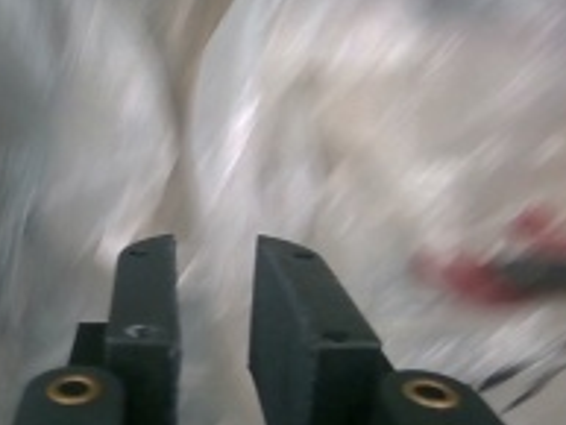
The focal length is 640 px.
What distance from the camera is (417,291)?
0.193 metres

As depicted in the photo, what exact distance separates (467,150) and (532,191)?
20mm

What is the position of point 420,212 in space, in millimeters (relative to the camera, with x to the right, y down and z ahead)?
(38, 0, 194)

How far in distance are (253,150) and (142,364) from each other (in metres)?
0.124

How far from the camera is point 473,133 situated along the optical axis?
19.7 cm

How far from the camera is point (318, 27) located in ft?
0.638

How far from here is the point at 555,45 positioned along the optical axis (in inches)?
7.79

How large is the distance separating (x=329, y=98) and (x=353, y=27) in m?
0.021

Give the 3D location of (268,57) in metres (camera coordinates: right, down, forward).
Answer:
(-0.005, -0.045, 0.192)

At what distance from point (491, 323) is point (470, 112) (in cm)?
6.0

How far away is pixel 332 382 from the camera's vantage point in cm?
7.6

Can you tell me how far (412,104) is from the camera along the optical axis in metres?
0.198

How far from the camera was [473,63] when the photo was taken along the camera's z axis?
0.652 feet

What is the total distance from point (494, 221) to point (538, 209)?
0.012 meters

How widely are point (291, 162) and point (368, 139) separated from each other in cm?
2.3

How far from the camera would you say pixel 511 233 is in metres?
0.194

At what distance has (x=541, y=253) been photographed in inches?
7.63

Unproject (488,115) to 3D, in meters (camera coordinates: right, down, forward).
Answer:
(0.056, -0.027, 0.197)
